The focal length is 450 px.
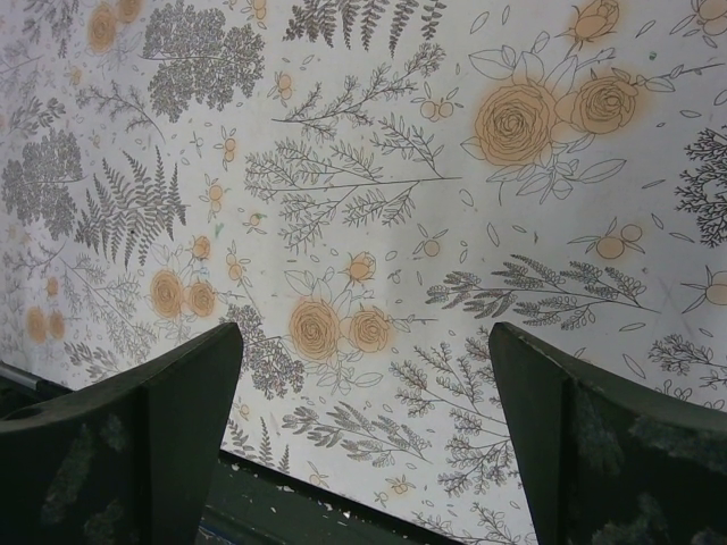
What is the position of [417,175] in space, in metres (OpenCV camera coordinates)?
(0.028, -0.058, 0.252)

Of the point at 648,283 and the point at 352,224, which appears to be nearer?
the point at 648,283

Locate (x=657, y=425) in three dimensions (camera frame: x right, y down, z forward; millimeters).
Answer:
(42, 21, 64)

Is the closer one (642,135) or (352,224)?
(642,135)

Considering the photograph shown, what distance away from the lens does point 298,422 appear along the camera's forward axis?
305 mm

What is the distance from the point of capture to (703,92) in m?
0.19

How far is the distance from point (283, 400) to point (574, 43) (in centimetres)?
27.1

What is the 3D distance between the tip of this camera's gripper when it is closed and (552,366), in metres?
0.07

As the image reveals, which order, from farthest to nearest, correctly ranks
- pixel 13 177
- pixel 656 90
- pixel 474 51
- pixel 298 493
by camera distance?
pixel 13 177, pixel 298 493, pixel 474 51, pixel 656 90

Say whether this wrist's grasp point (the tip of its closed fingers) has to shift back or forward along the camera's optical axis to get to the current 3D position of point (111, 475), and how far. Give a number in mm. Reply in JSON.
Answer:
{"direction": "back", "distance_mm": 72}

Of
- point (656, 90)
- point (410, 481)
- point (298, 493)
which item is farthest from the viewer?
point (298, 493)

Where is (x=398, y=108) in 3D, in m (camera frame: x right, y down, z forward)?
(0.017, -0.097, 0.255)

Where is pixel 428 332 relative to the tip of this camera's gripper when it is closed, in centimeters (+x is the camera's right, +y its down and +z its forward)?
(3.7, 1.2, 10.6)

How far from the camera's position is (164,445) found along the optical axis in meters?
0.10

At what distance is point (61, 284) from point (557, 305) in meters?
0.45

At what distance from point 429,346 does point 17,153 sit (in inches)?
18.88

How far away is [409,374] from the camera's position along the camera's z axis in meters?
0.26

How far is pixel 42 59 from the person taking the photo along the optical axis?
424 millimetres

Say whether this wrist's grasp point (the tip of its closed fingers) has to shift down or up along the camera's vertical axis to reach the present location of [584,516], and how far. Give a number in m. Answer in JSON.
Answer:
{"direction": "down", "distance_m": 0.027}

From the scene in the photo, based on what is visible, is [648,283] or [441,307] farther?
[441,307]

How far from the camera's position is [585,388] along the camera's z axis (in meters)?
0.09

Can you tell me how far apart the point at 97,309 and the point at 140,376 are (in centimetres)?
37.2

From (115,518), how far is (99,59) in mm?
426

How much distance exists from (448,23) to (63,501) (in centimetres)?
25.8

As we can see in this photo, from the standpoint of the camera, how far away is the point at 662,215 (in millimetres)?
198

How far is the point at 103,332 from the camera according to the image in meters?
0.41

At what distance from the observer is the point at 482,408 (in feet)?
0.80
